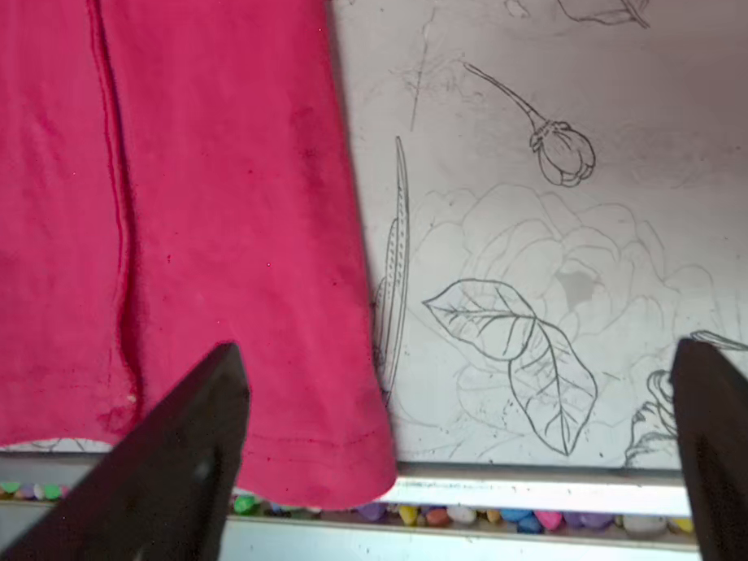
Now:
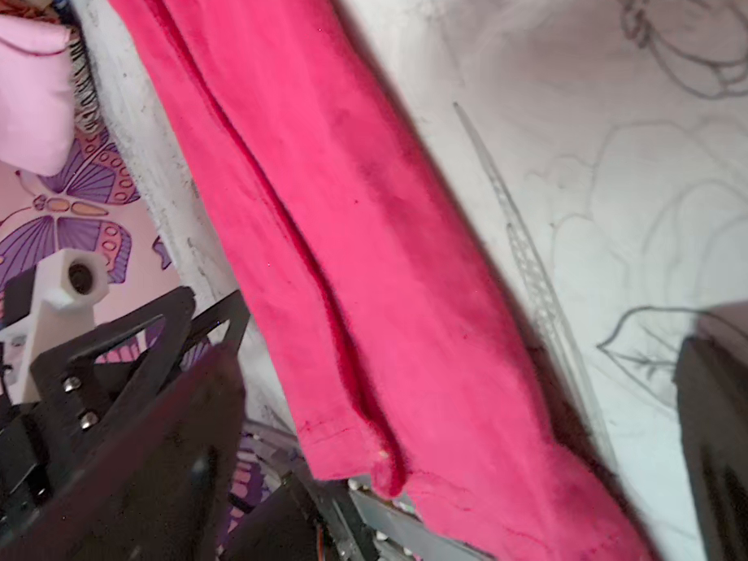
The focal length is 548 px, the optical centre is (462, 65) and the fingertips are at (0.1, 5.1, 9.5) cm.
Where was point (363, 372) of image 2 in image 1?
[135, 323]
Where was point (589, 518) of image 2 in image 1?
[375, 414]
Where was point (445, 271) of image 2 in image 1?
[337, 238]
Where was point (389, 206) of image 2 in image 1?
[312, 183]
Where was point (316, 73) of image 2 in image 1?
[299, 73]
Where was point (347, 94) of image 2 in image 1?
[318, 98]
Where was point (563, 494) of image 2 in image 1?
[365, 395]
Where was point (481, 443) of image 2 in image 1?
[281, 375]
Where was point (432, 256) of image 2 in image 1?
[330, 225]
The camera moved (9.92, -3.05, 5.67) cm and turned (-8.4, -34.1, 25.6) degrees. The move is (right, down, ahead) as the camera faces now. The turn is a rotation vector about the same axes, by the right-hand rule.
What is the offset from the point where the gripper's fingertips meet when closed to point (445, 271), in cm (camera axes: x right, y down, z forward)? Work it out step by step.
Same point in image 1: (337, 238)
Lens distortion: small
Corrected for the turn = (337, 238) rotated by (8.4, 34.1, -25.6) degrees = (739, 126)
Shift in x = 739 − 445 = 294 px
Pixels from centre = 739 − 462 = 277 px
Depth = (focal length × move right − pixels from centre × move ahead) ÷ shift = (548 × 9.92 − 277 × 5.67) ÷ 294 = (5436.16 − 1570.59) ÷ 294 = 3865.57 ÷ 294 = 13.1 cm
Right of the camera ≈ -0.4 cm
Down from the camera ≈ 4.6 cm
Offset = (right, down, depth) − fingertips = (-0.4, 4.6, 13.1) − (0.1, 5.1, 9.5) = (-0.5, -0.5, 3.6) cm
Between the fingers? no
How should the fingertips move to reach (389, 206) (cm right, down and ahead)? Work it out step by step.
Same point in image 1: (312, 183)
Lens distortion: small
Corrected for the turn = (312, 183) rotated by (8.4, 34.1, -25.6) degrees = (688, 83)
Shift in x = 688 − 389 = 299 px
Pixels from centre = 688 − 462 = 226 px
Depth = (focal length × move right − pixels from centre × move ahead) ÷ shift = (548 × 9.92 − 226 × 5.67) ÷ 299 = (5436.16 − 1281.42) ÷ 299 = 4154.74 ÷ 299 = 13.9 cm
Right of the camera ≈ -1.8 cm
Down from the camera ≈ 3.3 cm
Offset = (right, down, depth) − fingertips = (-1.8, 3.3, 13.9) − (0.1, 5.1, 9.5) = (-1.9, -1.8, 4.4) cm
Between the fingers? no
